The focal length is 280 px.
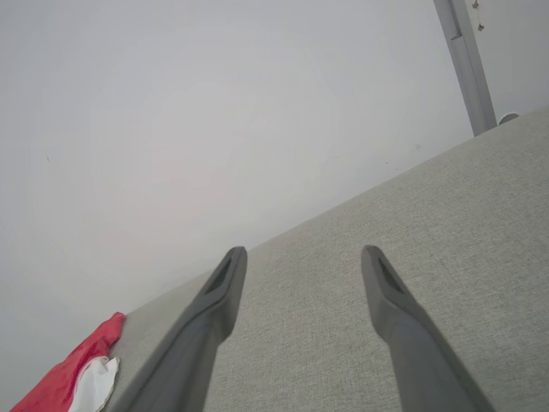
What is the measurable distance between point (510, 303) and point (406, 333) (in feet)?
0.567

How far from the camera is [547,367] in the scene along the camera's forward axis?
0.476ft

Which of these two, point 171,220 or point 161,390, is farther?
point 171,220

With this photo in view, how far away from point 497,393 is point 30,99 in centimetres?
74.2

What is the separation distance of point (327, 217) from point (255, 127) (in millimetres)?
219

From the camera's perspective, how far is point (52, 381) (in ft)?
1.462

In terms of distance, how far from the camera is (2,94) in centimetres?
51.9

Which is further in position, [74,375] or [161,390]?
[74,375]

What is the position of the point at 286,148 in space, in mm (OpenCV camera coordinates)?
(23, -107, 527)

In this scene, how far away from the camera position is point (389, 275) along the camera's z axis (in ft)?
0.286

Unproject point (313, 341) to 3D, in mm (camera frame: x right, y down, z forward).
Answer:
(36, 125, 257)

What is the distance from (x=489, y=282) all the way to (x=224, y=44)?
0.471m

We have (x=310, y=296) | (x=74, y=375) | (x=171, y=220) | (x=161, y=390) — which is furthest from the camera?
(x=171, y=220)

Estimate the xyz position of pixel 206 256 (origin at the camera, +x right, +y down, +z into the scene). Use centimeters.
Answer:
(-15.5, 11.6, 66.0)

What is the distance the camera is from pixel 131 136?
0.539 metres

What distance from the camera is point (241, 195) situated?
1.901 ft

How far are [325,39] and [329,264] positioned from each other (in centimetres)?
35.0

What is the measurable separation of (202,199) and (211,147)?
0.378 ft

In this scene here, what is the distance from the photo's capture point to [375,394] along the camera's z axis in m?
0.195

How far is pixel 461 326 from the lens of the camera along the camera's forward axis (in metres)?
0.190

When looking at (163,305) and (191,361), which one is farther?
(163,305)

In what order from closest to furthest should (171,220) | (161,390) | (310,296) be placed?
(161,390)
(310,296)
(171,220)

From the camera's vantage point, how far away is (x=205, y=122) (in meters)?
0.515
